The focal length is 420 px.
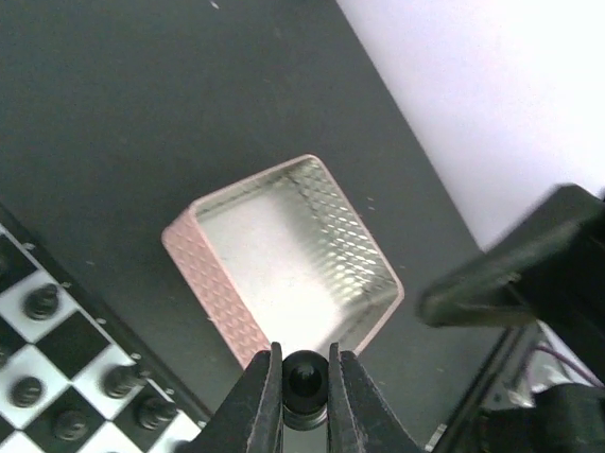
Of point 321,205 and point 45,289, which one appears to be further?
point 321,205

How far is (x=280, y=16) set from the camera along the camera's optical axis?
593mm

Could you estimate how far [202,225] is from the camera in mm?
360

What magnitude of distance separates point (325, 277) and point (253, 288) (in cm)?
9.0

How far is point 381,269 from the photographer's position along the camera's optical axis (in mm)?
426

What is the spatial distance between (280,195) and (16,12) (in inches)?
10.63

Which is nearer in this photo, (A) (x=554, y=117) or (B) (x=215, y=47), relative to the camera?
(B) (x=215, y=47)

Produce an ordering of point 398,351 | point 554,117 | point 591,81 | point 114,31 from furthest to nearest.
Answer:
point 554,117 > point 591,81 > point 398,351 > point 114,31

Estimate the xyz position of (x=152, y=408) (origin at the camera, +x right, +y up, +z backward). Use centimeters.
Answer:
(-9.1, -11.0, -25.0)

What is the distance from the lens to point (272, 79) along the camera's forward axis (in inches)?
20.33

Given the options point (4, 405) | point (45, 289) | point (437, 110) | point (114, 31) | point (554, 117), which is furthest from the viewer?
point (437, 110)

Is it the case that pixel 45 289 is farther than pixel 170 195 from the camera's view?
No

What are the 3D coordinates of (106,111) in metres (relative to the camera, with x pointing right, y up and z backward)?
(-0.163, 0.096, -0.347)

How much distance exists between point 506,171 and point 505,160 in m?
0.017

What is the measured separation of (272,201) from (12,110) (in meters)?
0.226

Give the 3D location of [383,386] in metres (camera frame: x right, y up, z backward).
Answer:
(0.082, -0.162, -0.418)

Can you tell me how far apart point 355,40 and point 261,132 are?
35.9cm

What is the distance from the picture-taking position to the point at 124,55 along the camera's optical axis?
0.384 metres

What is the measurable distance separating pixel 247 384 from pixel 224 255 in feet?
0.969

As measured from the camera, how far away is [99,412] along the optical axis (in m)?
0.240

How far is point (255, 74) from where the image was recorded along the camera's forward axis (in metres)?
0.497

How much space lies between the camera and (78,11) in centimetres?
37.1

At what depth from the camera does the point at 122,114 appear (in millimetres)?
356
